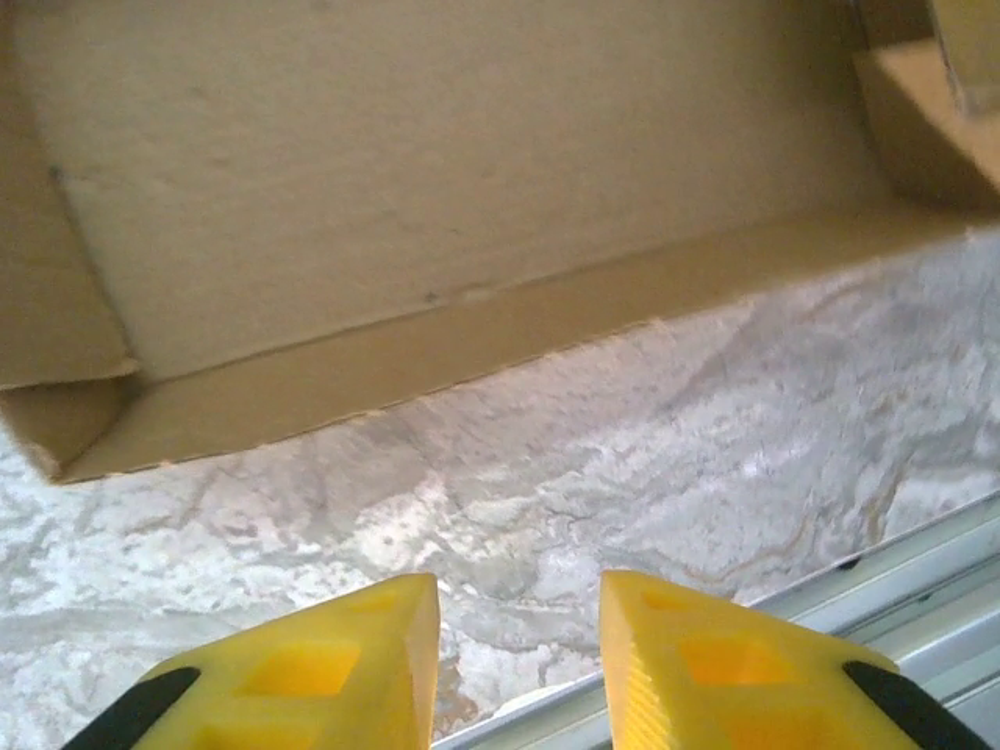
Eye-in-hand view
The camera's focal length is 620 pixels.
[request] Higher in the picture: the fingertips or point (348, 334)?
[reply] Point (348, 334)
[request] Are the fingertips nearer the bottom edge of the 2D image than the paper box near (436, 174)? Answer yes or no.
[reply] Yes
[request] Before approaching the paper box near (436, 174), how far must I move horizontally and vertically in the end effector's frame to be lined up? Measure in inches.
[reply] 1 in left; 2 in up
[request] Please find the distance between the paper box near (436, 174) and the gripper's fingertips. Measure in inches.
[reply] 4 in
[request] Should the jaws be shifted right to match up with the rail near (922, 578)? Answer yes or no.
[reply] Yes
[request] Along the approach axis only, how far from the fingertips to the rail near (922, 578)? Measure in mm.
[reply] 54 mm
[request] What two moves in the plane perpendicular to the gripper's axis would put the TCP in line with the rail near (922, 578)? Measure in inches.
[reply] 4 in right; 2 in down
